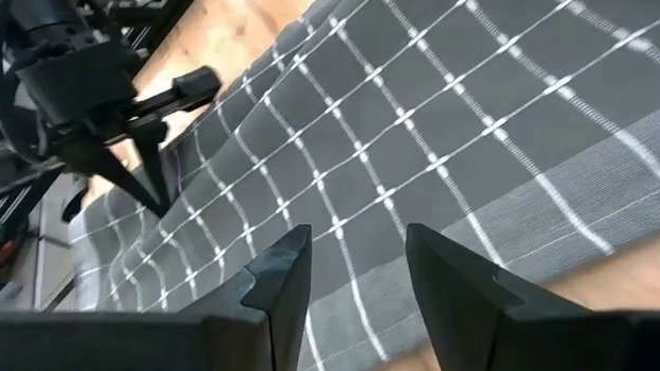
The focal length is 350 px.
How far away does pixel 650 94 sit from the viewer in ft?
0.447

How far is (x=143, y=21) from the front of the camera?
438 millimetres

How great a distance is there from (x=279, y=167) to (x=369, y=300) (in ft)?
0.359

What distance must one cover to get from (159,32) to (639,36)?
1.612 feet

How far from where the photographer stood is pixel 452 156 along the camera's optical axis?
6.79 inches

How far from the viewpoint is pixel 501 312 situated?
0.200 feet

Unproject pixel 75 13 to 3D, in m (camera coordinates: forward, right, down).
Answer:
(0.246, -0.184, -0.125)

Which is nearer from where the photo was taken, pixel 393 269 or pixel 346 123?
pixel 393 269

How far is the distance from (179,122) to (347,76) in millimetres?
195

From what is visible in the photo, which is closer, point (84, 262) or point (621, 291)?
point (621, 291)

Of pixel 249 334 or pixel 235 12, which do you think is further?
pixel 235 12

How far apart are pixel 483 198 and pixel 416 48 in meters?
0.104

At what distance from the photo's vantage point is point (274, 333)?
60 mm

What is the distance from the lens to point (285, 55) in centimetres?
26.1

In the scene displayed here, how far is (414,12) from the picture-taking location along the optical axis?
217 mm

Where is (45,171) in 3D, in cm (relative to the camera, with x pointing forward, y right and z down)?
(26.5, -22.1, -1.1)

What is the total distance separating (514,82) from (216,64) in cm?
27.7

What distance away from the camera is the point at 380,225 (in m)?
0.175

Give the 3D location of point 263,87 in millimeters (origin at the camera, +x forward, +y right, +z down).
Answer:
(269, -52, -76)

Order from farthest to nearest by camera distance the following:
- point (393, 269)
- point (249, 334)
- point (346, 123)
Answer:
point (346, 123), point (393, 269), point (249, 334)

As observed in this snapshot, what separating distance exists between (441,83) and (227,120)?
173mm

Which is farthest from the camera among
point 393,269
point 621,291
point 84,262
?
point 84,262

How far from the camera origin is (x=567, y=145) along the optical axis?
0.146 metres
